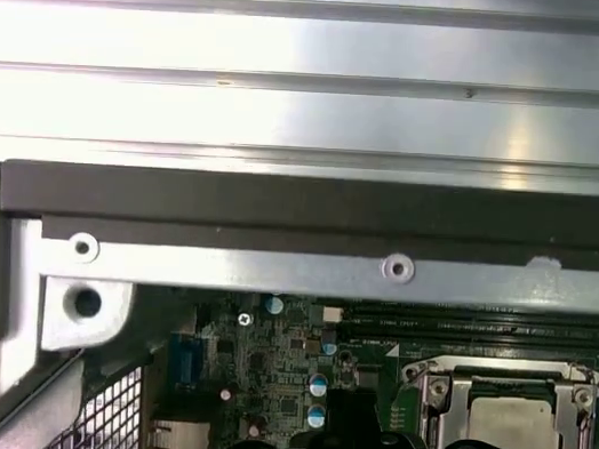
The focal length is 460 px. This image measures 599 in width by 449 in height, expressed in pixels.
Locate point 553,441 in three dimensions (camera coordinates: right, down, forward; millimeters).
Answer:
(120, 103, 204)

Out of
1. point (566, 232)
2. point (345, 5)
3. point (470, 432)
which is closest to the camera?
point (566, 232)

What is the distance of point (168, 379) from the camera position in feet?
0.686

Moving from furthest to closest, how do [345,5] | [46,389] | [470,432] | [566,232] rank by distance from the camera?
[345,5]
[470,432]
[46,389]
[566,232]

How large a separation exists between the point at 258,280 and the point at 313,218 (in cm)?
1.3

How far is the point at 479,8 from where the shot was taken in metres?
0.242

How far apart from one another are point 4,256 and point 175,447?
0.147 m

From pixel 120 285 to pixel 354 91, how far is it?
0.201 metres

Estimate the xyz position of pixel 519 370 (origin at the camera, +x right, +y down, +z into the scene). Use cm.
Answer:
(10.6, 7.0, 21.1)

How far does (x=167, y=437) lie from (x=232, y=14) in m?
0.213

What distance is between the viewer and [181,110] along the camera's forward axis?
252 mm

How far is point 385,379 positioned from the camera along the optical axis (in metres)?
0.216

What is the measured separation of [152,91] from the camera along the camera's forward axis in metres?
0.253

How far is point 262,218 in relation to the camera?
0.233 ft

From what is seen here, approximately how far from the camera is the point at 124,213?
73 millimetres

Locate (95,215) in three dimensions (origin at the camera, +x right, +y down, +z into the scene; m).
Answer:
(-0.032, -0.001, 0.074)

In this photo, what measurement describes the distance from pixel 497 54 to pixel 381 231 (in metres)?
0.218

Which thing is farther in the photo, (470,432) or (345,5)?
(345,5)

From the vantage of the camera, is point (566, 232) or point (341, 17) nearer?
point (566, 232)

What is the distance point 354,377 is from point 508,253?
16.3 centimetres

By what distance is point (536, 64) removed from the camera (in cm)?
24.1

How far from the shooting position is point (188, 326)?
0.197m

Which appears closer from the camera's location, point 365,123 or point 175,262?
point 175,262
